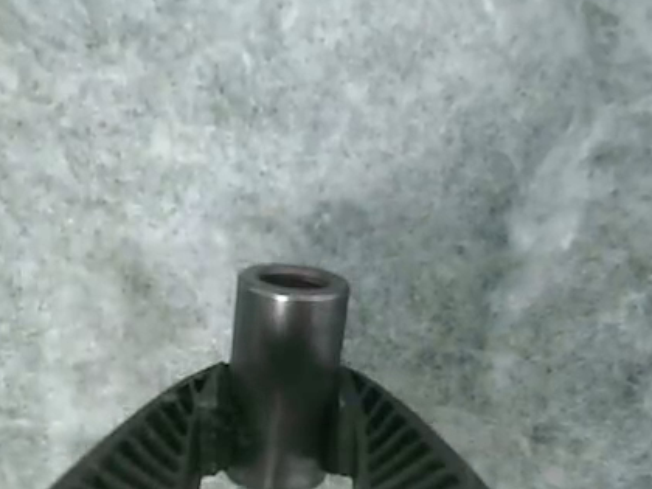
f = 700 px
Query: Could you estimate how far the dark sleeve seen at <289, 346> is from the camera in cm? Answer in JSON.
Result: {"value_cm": 11.1}
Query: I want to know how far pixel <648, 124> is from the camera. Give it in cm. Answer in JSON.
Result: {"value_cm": 13.5}
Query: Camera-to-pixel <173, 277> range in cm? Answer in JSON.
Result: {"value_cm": 14.1}
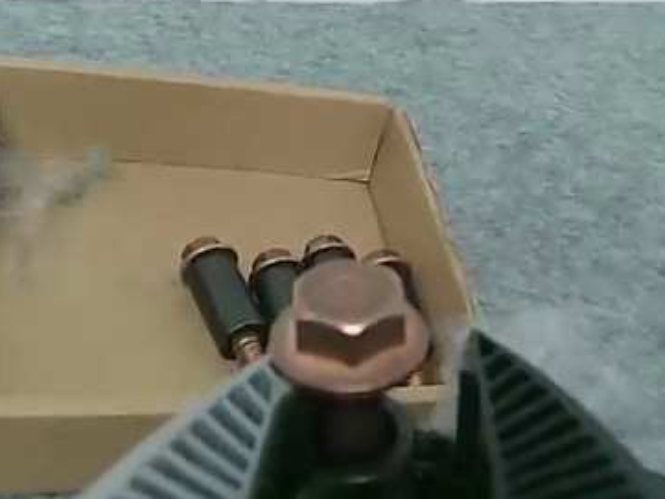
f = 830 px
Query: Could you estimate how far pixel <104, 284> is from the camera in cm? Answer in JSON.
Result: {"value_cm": 31.5}
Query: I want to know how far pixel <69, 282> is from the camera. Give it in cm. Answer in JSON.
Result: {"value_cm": 31.2}
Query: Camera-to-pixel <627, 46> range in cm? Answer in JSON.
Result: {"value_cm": 52.2}
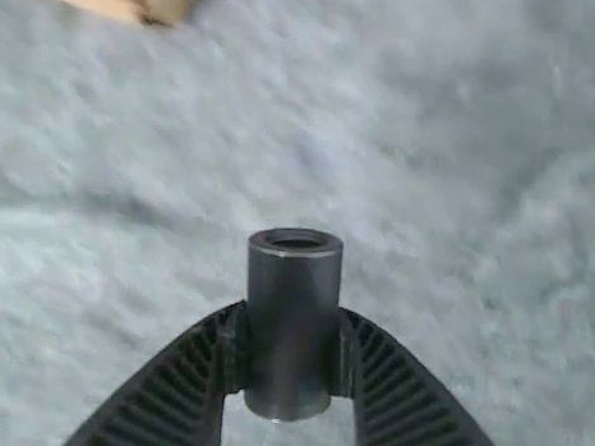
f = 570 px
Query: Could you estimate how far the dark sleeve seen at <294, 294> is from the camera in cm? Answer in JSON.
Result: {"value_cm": 11.1}
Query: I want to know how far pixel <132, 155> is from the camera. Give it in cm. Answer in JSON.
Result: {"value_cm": 19.8}
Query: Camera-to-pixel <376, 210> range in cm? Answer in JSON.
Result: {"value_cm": 19.7}
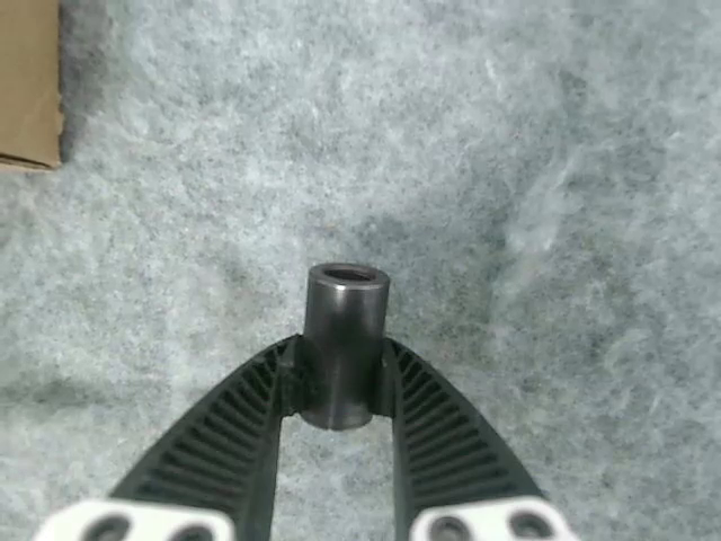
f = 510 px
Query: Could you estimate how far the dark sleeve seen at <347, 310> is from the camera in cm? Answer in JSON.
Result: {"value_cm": 11.1}
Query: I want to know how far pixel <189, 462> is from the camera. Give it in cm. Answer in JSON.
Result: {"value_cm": 8.6}
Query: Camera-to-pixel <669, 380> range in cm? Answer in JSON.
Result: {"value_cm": 13.4}
